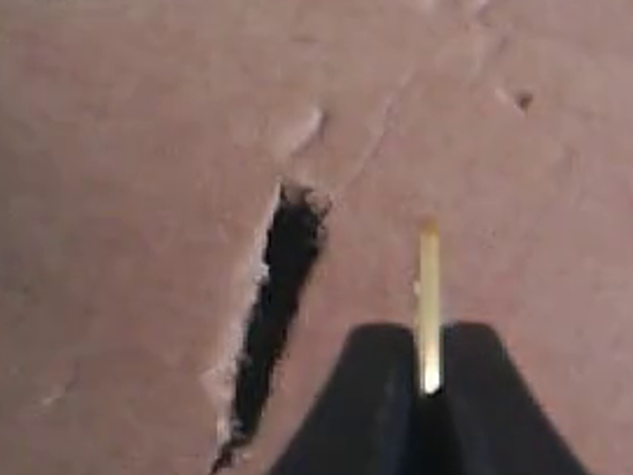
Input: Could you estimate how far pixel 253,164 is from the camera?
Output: 18.8 cm
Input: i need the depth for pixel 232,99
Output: 18.8 cm
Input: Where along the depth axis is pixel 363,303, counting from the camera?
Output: 18.3 cm
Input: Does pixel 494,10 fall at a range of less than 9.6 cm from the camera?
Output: no
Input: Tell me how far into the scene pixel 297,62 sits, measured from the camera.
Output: 18.6 cm
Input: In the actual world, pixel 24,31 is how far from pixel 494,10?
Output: 8.0 cm
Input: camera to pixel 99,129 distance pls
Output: 19.4 cm
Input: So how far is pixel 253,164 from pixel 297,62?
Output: 1.8 cm
